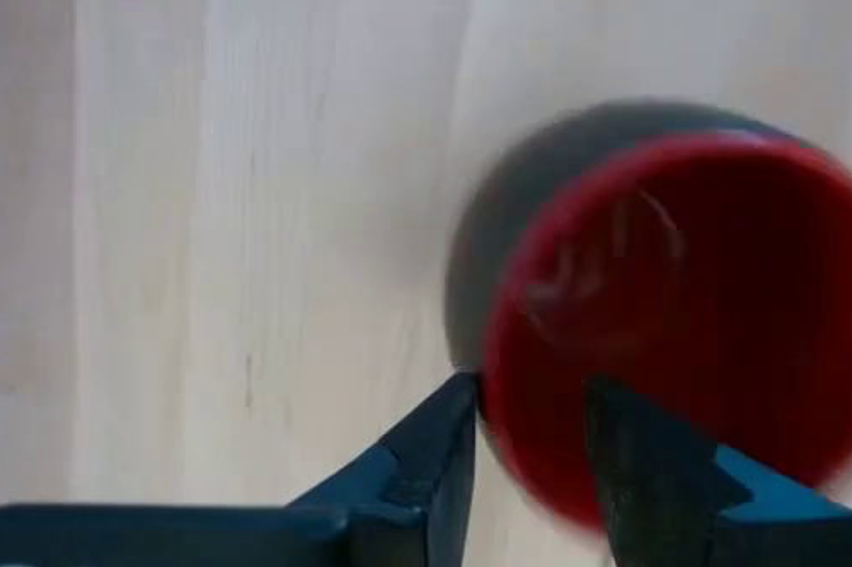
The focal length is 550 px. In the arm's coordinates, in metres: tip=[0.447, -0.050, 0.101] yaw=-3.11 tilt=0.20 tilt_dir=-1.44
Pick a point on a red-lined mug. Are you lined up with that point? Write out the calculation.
Red-lined mug: pixel (679, 263)
Spot straight below the gripper: (509, 305)
Offset right in the picture ~ 0.056 m
Offset up in the picture ~ 0.019 m
Picture right, in the arm's axes = (cos(yaw), sin(yaw)) = (cos(-3.11), sin(-3.11)) = (-1.000, -0.032)
Picture up, in the arm's axes = (-sin(yaw), cos(yaw)) = (0.032, -1.000)
Move = offset right * picture right + offset up * picture up = 0.056 * (-1.000, -0.032) + 0.019 * (0.032, -1.000) = (-0.055, -0.021) m
Target = tip + move = (0.447, -0.050) + (-0.055, -0.021) = (0.392, -0.071) m
Distance to move = sqrt((-0.055)**2 + (-0.021)**2) = 0.059 m
Lined up (within 0.02 m)? 0.059 >= 0.02, so no
